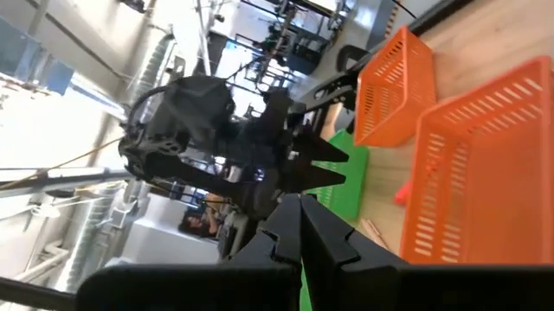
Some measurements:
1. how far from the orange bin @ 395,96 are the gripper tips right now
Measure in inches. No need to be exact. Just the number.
16
